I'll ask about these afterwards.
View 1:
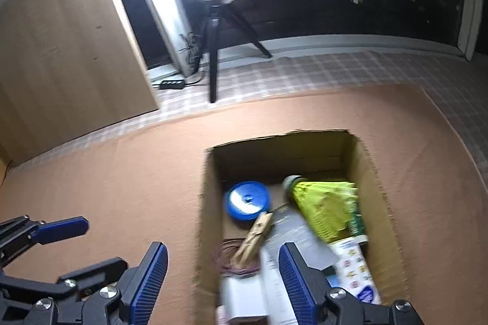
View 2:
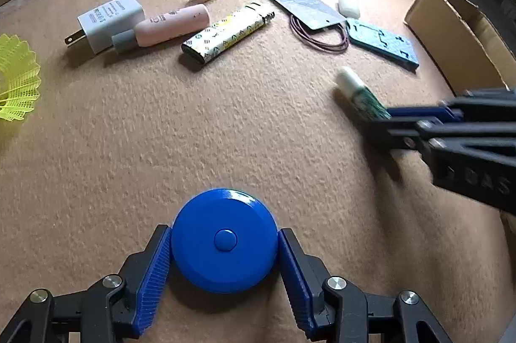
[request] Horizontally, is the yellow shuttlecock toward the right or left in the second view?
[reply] left
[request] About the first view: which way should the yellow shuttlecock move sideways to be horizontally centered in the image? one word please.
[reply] left
